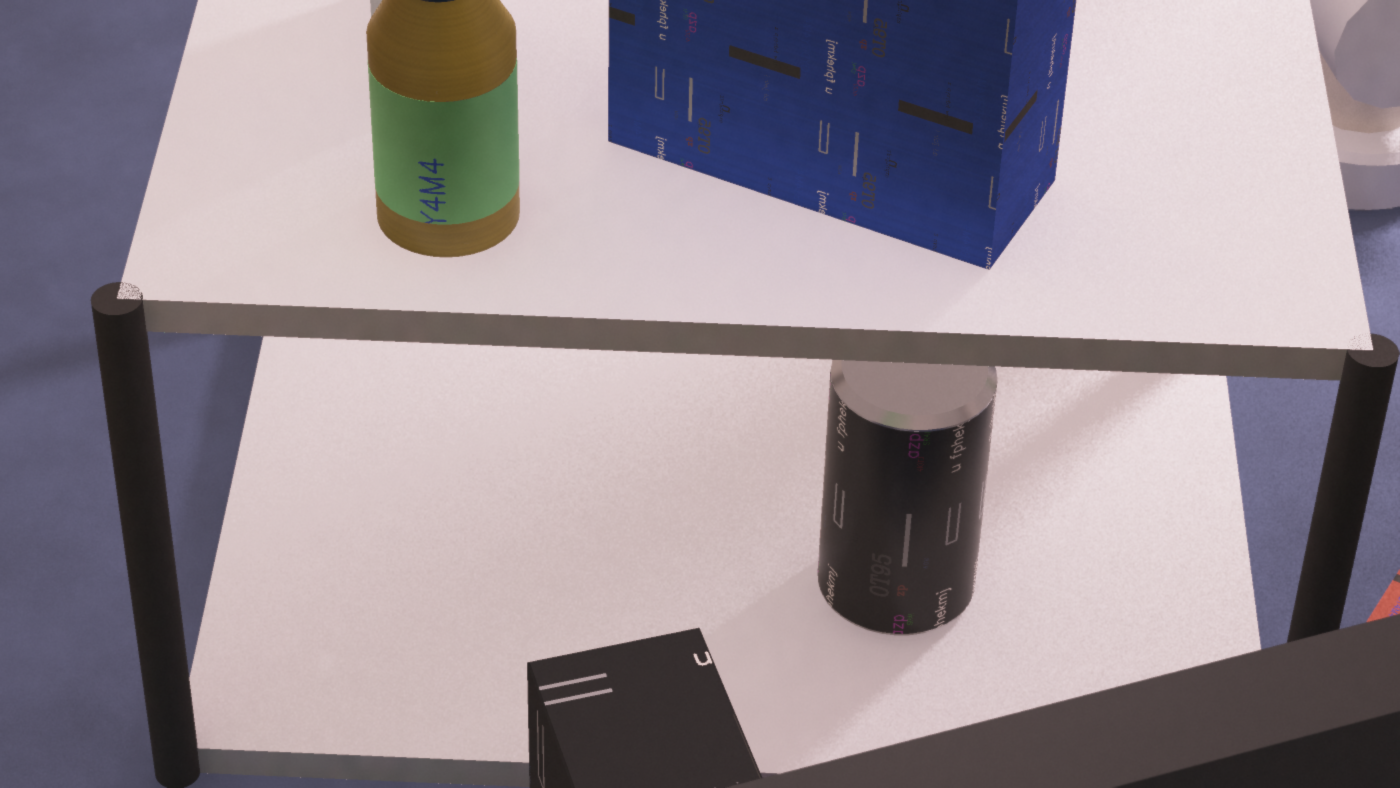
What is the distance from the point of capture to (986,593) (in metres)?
1.35

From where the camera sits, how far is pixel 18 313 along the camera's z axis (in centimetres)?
149.3

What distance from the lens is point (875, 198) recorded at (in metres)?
1.15

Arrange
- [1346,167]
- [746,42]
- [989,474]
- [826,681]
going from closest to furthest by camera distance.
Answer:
1. [746,42]
2. [826,681]
3. [989,474]
4. [1346,167]

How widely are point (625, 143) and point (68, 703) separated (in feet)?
1.11

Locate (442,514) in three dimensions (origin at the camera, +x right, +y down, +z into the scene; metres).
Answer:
(-0.110, 0.052, 1.377)

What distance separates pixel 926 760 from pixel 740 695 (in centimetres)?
78.4

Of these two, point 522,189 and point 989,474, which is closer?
point 522,189

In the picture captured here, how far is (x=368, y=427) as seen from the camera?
1418 millimetres

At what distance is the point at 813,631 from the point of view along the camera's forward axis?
1330 millimetres

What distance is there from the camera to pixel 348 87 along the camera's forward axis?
1217 millimetres

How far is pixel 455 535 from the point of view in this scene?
1.37m

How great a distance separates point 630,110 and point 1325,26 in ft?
1.54

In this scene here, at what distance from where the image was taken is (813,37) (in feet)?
3.66

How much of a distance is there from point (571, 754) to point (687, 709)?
4.4cm

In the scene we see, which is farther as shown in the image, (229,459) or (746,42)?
(229,459)

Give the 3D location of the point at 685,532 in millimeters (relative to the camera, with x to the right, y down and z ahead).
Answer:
(-6, 59, 1372)

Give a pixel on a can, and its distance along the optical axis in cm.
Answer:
(904, 492), 127.0 cm
